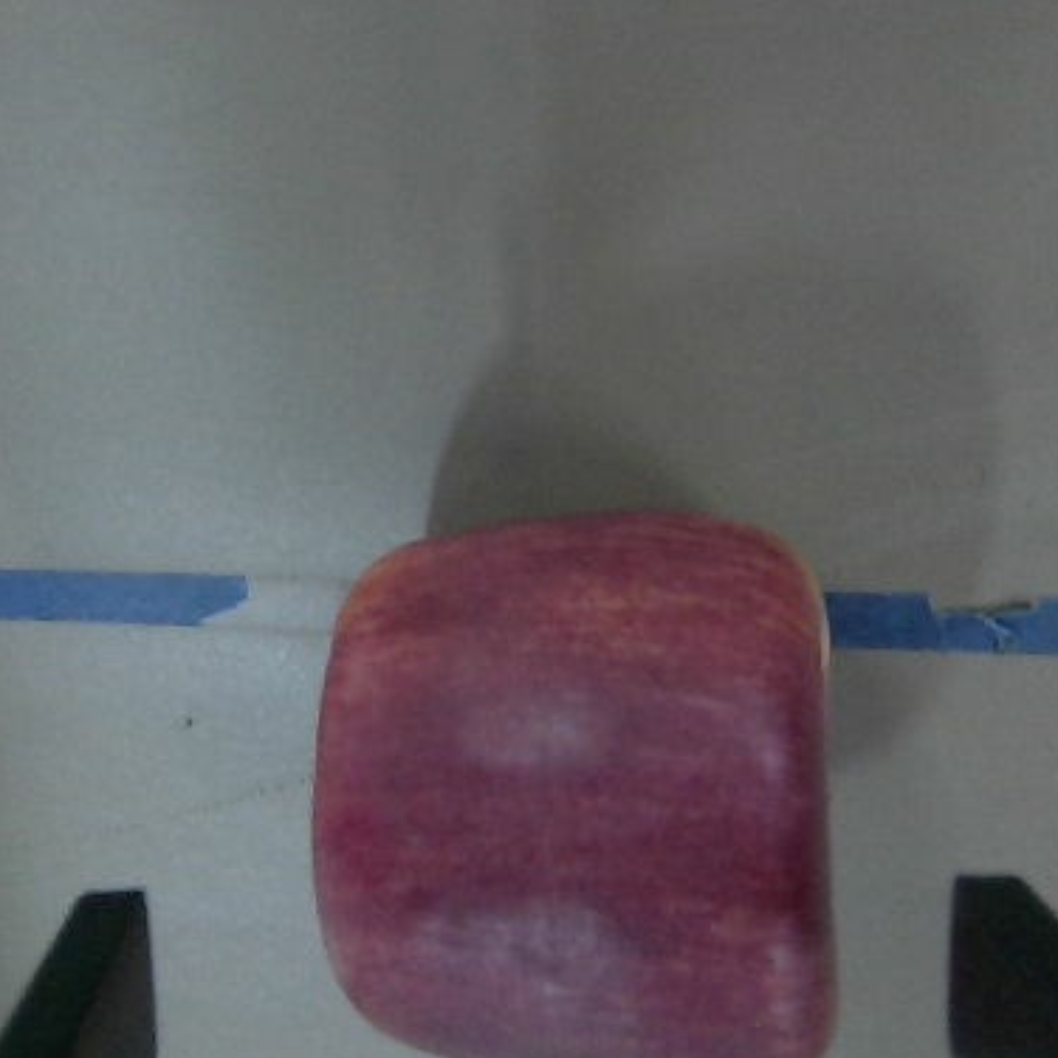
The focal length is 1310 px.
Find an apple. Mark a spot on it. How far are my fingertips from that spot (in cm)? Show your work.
Where the fingertips would meet: at (542, 912), depth ≈ 16.0 cm
Apple: at (574, 808), depth ≈ 15.0 cm
Forward = object depth - fingertip depth = 15.0 - 16.0 = -1.0 cm
Right of the fingertips ≈ 0.3 cm
Down from the fingertips ≈ -1.6 cm
Total distance = √(forward² + right² + down²) = √((-1.0)² + 0.3² + (-1.6)²) = 1.9 cm
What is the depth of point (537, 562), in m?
0.166
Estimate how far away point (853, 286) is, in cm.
18.7
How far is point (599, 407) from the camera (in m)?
0.200
